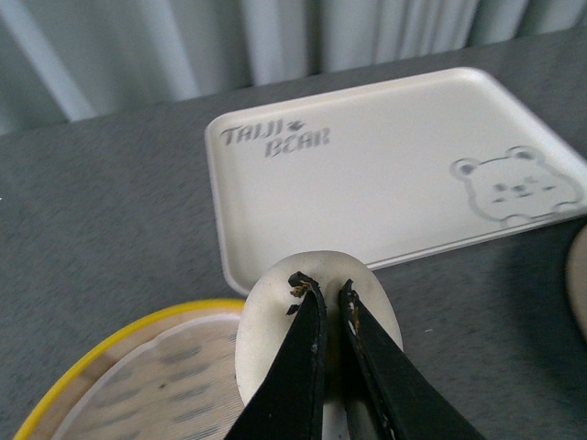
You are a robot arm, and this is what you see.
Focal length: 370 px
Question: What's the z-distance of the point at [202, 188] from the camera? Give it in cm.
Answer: 40.9 cm

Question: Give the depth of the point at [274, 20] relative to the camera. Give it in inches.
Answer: 18.3 in

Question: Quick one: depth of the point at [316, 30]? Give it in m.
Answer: 0.517 m

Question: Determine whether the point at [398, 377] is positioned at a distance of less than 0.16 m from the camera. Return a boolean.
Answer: True

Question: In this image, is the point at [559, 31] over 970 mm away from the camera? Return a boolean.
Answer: False

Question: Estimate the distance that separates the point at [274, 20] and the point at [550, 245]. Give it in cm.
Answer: 40.6 cm

